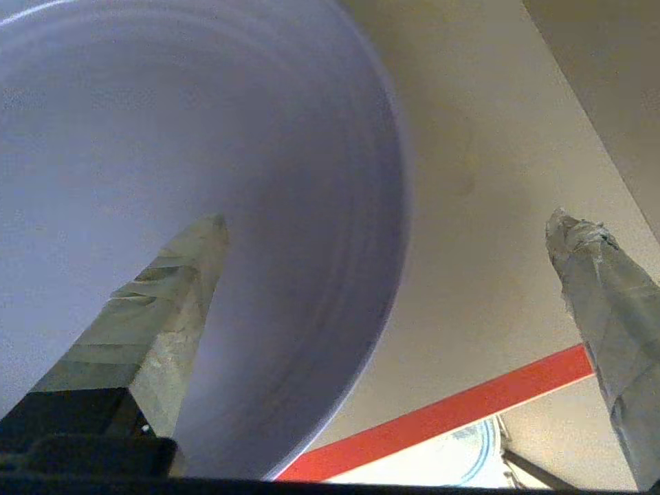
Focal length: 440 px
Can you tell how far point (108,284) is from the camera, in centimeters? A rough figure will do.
From the lens, point (108,284) is about 15 centimeters away.
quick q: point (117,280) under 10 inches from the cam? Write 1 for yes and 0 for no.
1
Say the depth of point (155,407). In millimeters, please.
Point (155,407) has a depth from the camera of 83 millimeters.
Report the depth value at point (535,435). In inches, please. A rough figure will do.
The camera is separated from point (535,435) by 12 inches.
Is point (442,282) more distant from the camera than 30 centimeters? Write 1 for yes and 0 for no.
0
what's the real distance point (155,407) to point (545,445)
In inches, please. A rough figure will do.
Measured point to point, point (155,407) and point (545,445) are 12 inches apart.
